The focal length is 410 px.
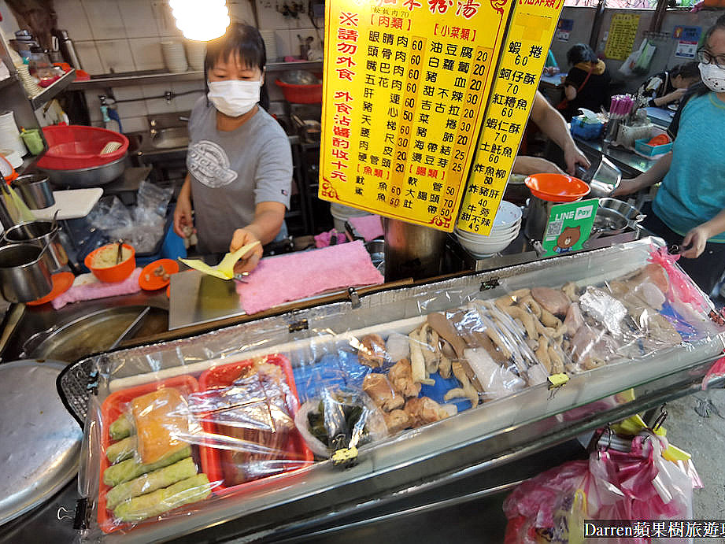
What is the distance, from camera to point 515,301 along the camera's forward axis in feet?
5.89

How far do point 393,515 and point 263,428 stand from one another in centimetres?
116

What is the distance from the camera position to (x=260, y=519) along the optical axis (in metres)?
1.28

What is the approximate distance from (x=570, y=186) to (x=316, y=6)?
4837mm

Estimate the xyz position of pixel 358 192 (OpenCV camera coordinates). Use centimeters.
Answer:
(-1, -30, 152)

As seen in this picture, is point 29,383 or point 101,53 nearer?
point 29,383

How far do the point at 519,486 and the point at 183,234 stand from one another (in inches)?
105

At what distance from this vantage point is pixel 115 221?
3555 mm

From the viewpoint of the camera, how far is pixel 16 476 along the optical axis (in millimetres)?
1369

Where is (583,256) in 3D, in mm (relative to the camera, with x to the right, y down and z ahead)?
(1056, -75, 1925)

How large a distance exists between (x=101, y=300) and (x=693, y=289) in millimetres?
2996

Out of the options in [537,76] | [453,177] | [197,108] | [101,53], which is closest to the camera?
[537,76]

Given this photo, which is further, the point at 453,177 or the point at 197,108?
the point at 197,108

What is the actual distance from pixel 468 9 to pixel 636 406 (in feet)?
5.47

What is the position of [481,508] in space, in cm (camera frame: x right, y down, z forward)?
(74, 146, 251)

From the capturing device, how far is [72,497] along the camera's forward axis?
4.59 feet

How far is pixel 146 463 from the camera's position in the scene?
1.23 m

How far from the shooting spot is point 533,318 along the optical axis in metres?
1.71

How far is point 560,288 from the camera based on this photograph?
1887mm

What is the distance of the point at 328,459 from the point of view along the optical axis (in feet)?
4.12

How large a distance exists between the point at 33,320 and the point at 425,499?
7.59ft

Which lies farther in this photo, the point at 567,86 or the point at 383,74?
the point at 567,86

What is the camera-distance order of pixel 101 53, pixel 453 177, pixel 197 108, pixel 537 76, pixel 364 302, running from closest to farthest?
pixel 537 76 < pixel 453 177 < pixel 364 302 < pixel 197 108 < pixel 101 53
